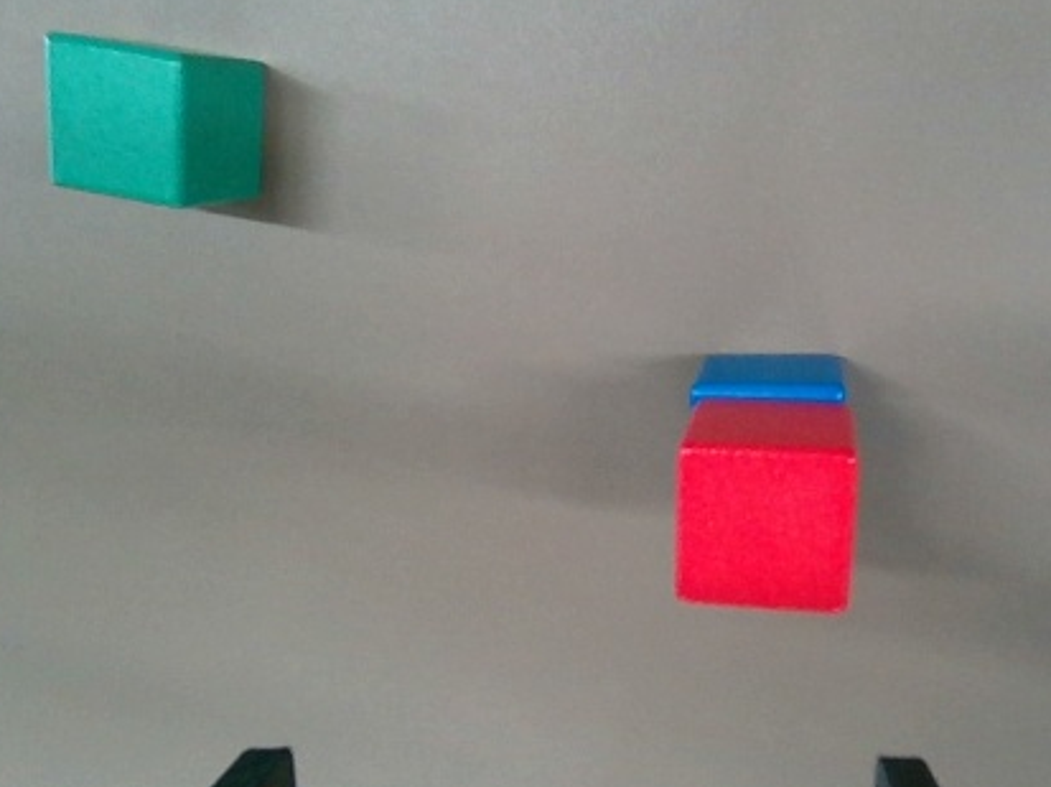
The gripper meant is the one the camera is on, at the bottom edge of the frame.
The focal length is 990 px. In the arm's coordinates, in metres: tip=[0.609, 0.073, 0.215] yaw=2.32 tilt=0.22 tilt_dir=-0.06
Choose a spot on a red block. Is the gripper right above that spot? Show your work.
Red block: pixel (767, 528)
Spot straight below the gripper: (685, 522)
Offset right in the picture ≈ 0.023 m
Offset up in the picture ≈ -0.001 m
Picture right, in the arm's axes = (cos(yaw), sin(yaw)) = (cos(2.32), sin(2.32)) = (-0.681, 0.732)
Picture up, in the arm's axes = (-sin(yaw), cos(yaw)) = (-0.732, -0.681)
Move = offset right × picture right + offset up × picture up = 0.023 × (-0.681, 0.732) + (-0.001) × (-0.732, -0.681) = (-0.015, 0.018) m
Goal = tip + move = (0.609, 0.073) + (-0.015, 0.018) = (0.594, 0.091) m
Distance to move = √((-0.015)² + 0.018²) = 0.023 m
Lined up (within 0.02 m)? 0.023 ≥ 0.02, so no
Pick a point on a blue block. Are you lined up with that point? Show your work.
Blue block: pixel (767, 380)
Spot straight below the gripper: (685, 522)
Offset right in the picture ≈ 0.020 m
Offset up in the picture ≈ 0.028 m
Picture right, in the arm's axes = (cos(yaw), sin(yaw)) = (cos(2.32), sin(2.32)) = (-0.681, 0.732)
Picture up, in the arm's axes = (-sin(yaw), cos(yaw)) = (-0.732, -0.681)
Move = offset right × picture right + offset up × picture up = 0.020 × (-0.681, 0.732) + 0.028 × (-0.732, -0.681) = (-0.034, -0.004) m
Goal = tip + move = (0.609, 0.073) + (-0.034, -0.004) = (0.575, 0.069) m
Distance to move = √((-0.034)² + (-0.004)²) = 0.034 m
Lined up (within 0.02 m)? 0.034 ≥ 0.02, so no
